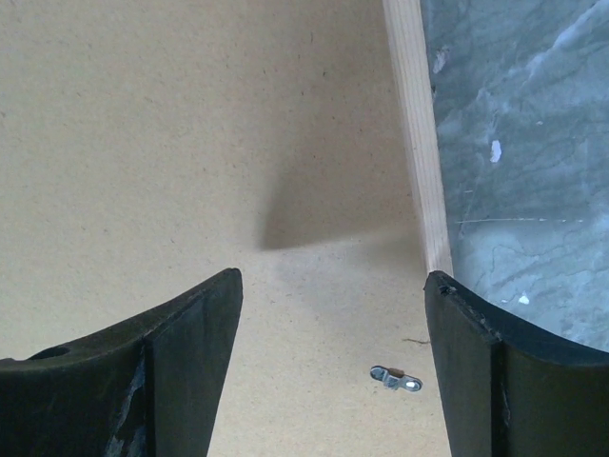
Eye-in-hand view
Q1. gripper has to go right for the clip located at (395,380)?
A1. yep

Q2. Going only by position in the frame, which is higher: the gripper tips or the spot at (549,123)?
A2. the spot at (549,123)

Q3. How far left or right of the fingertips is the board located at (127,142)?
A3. left by 8.9 centimetres

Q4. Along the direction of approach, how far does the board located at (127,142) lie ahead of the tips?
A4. 5.8 centimetres

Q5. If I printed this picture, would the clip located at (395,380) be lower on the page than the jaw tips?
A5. yep

